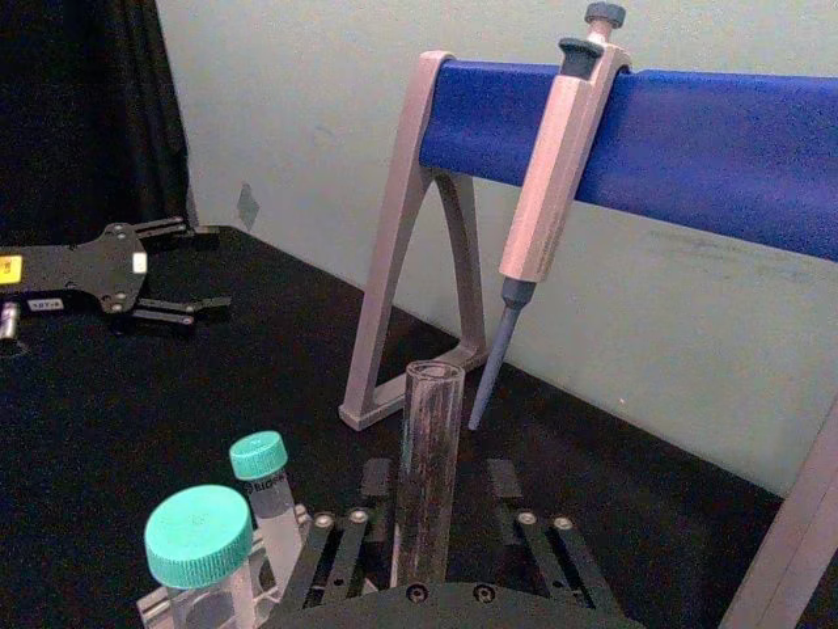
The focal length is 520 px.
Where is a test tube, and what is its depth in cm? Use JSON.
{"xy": [199, 531], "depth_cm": 17.1}
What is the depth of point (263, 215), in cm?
78.6
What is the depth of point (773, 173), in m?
0.21
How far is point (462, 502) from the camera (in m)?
0.35
